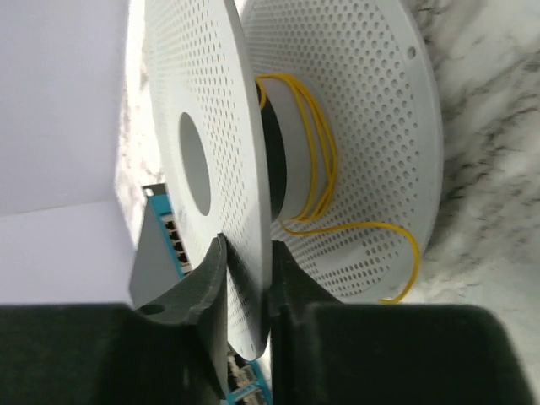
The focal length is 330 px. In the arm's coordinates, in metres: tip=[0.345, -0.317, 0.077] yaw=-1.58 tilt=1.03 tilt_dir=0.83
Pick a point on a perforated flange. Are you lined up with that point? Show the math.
Perforated flange: at (359, 50)
Where the gripper would land if it went straight down: (348, 220)
Error right in the picture ≈ -0.001 m
Error up in the picture ≈ 0.090 m
Picture right, in the arm's axes = (cos(yaw), sin(yaw)) = (cos(-1.58), sin(-1.58)) = (-0.009, -1.000)
Picture up, in the arm's axes = (-sin(yaw), cos(yaw)) = (1.000, -0.009)
Move = error right * picture right + error up * picture up = -0.001 * (-0.009, -1.000) + 0.090 * (1.000, -0.009) = (0.090, 0.000) m
Target = tip + move = (0.345, -0.317) + (0.090, 0.000) = (0.435, -0.317) m
Distance to move = sqrt(0.090^2 + 0.000^2) = 0.090 m
Lined up (within 0.02 m)? 0.090 >= 0.02, so no
